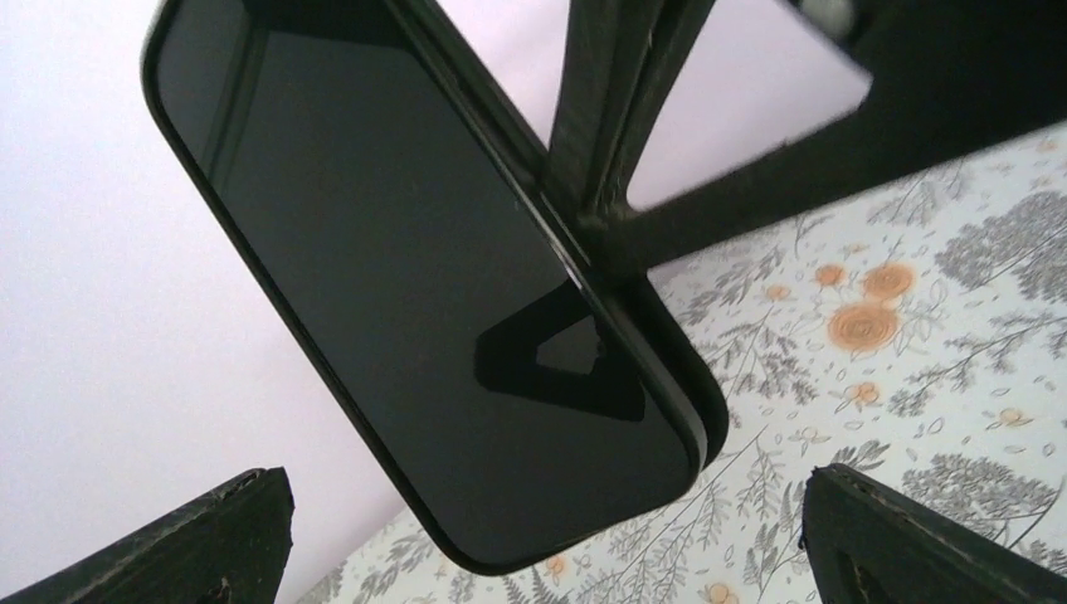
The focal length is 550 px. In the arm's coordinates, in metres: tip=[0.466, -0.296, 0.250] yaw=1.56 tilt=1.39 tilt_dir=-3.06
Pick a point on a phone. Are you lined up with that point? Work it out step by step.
Phone: pixel (524, 386)
Where the gripper would land if it went straight down: (592, 544)
Error right in the picture ≈ 0.001 m
Error up in the picture ≈ 0.020 m
Picture right, in the arm's axes = (cos(yaw), sin(yaw)) = (cos(1.56), sin(1.56)) = (0.011, 1.000)
Picture up, in the arm's axes = (-sin(yaw), cos(yaw)) = (-1.000, 0.011)
Move = error right · picture right + error up · picture up = 0.001 · (0.011, 1.000) + 0.020 · (-1.000, 0.011) = (-0.020, 0.001) m
New position = tip + move = (0.466, -0.296) + (-0.020, 0.001) = (0.446, -0.295) m
Length of the move = √((-0.020)² + 0.001²) = 0.02002 m
Lined up (within 0.02 m)? 0.02002 ≥ 0.02, so no
